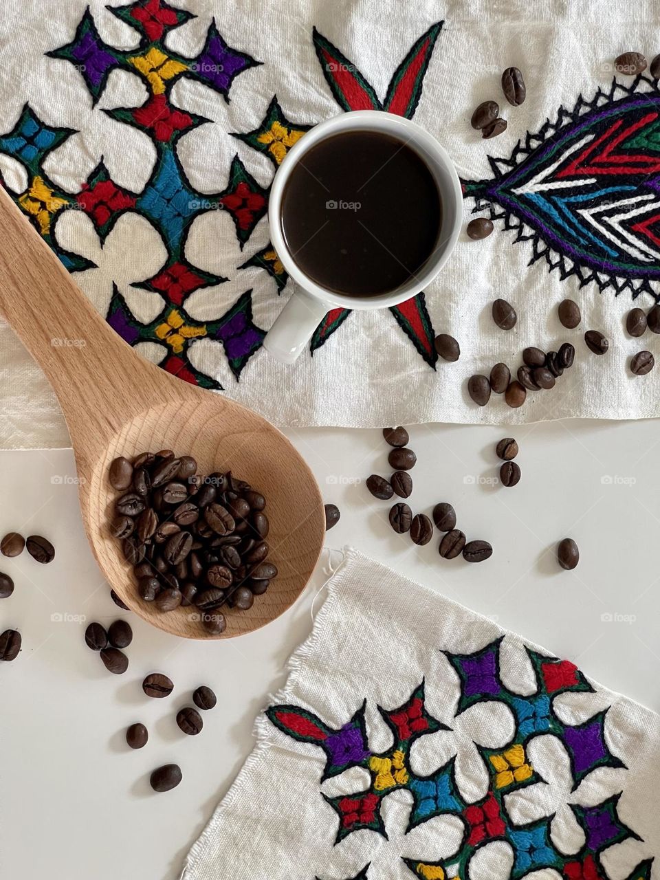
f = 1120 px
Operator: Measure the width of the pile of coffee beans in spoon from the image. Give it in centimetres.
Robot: 6.0 centimetres
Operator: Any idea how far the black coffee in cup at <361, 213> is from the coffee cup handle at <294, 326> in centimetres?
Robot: 3.8 centimetres
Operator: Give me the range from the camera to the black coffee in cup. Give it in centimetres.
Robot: 32.0 centimetres
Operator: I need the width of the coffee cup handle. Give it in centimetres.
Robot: 1.1 centimetres
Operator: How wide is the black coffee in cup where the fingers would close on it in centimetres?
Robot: 4.7 centimetres
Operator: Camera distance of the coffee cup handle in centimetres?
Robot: 31.5 centimetres
